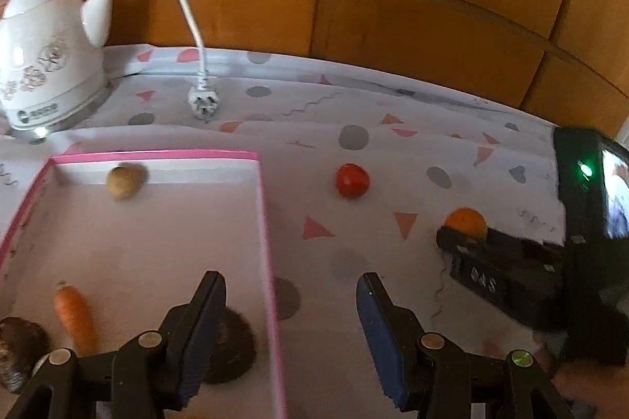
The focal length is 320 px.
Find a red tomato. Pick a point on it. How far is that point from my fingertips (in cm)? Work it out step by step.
Where the fingertips would meet: at (289, 276), depth ≈ 13.1 cm
Red tomato: at (350, 178), depth ≈ 25.5 cm
Forward = object depth − fingertip depth = 25.5 − 13.1 = 12.4 cm
Right of the fingertips ≈ 5.0 cm
Down from the fingertips ≈ -4.7 cm
Straight-line distance = √(forward² + right² + down²) = √(12.4² + 5.0² + (-4.7)²) = 14.2 cm
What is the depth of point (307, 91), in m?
0.38
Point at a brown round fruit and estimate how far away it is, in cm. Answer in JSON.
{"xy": [124, 180], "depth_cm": 21.7}
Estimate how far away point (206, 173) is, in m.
0.24
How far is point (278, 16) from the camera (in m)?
0.37
